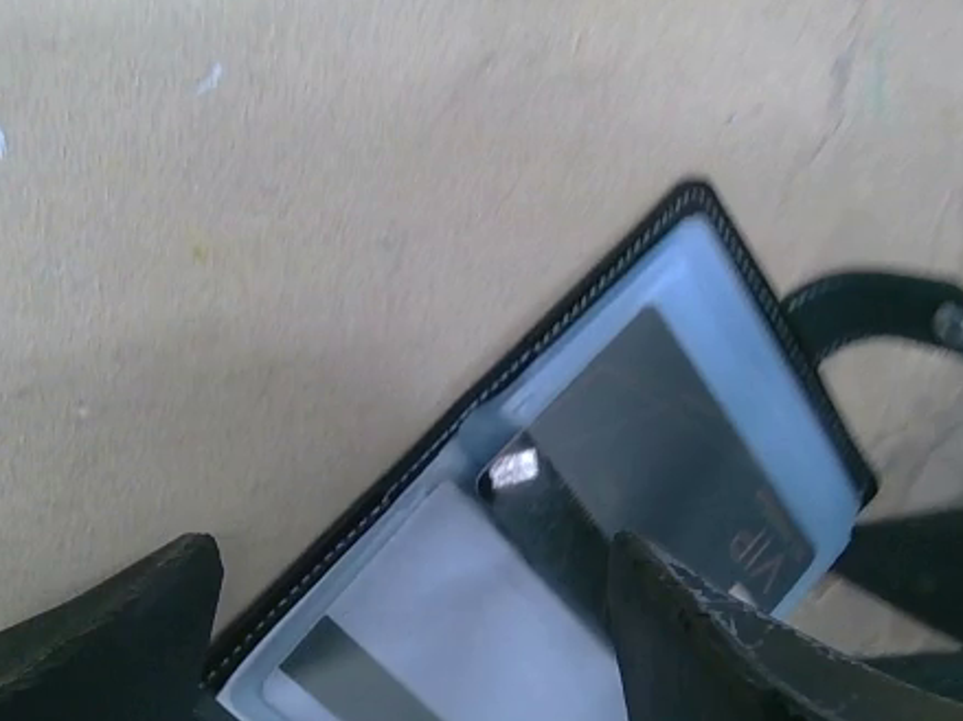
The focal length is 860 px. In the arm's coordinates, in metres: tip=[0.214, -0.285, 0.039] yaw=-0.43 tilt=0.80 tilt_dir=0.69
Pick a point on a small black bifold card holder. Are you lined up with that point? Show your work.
Small black bifold card holder: at (415, 695)
Spot straight below the gripper: (370, 522)
Error right in the picture ≈ 0.009 m
Error up in the picture ≈ -0.036 m
Picture right, in the arm's axes = (cos(yaw), sin(yaw)) = (cos(-0.43), sin(-0.43)) = (0.909, -0.417)
Picture up, in the arm's axes = (-sin(yaw), cos(yaw)) = (0.417, 0.909)
Move = error right × picture right + error up × picture up = 0.009 × (0.909, -0.417) + (-0.036) × (0.417, 0.909) = (-0.007, -0.036) m
Goal = tip + move = (0.214, -0.285) + (-0.007, -0.036) = (0.207, -0.321) m
Distance to move = √((-0.007)² + (-0.036)²) = 0.037 m
Lined up (within 0.02 m)? 0.037 ≥ 0.02, so no
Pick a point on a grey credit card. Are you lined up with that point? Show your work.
Grey credit card: at (650, 456)
Spot straight below the gripper: (370, 522)
Error right in the picture ≈ 0.063 m
Error up in the picture ≈ 0.010 m
Picture right, in the arm's axes = (cos(yaw), sin(yaw)) = (cos(-0.43), sin(-0.43)) = (0.909, -0.417)
Picture up, in the arm's axes = (-sin(yaw), cos(yaw)) = (0.417, 0.909)
Move = error right × picture right + error up × picture up = 0.063 × (0.909, -0.417) + 0.010 × (0.417, 0.909) = (0.061, -0.017) m
Goal = tip + move = (0.214, -0.285) + (0.061, -0.017) = (0.275, -0.302) m
Distance to move = √(0.061² + (-0.017)²) = 0.063 m
Lined up (within 0.02 m)? 0.063 ≥ 0.02, so no
